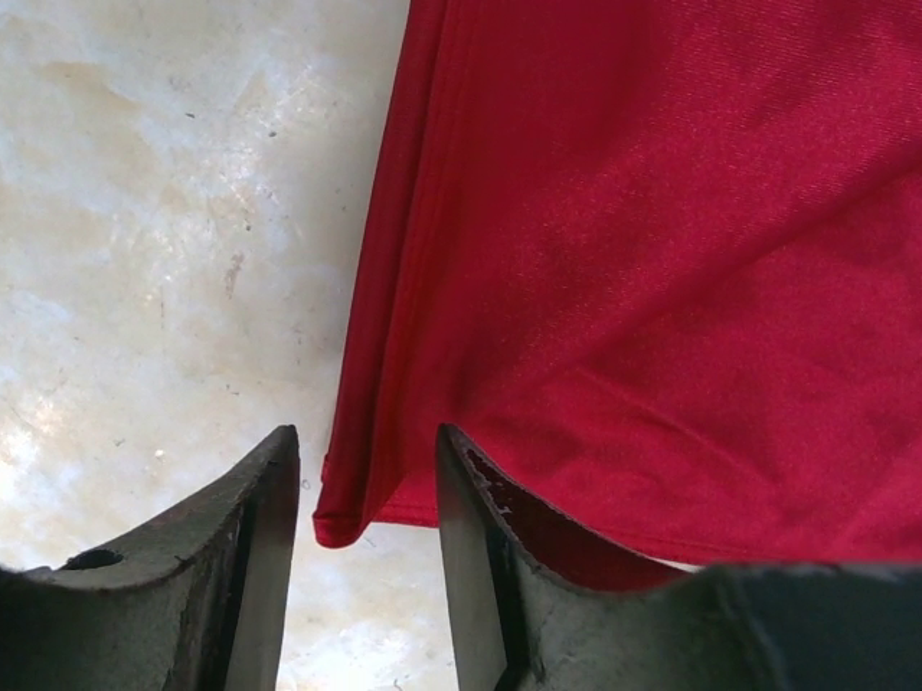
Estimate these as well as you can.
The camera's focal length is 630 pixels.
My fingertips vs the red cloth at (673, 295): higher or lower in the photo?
Lower.
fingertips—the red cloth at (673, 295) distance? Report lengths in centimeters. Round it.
8 cm.
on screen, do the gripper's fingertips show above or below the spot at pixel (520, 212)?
Below.
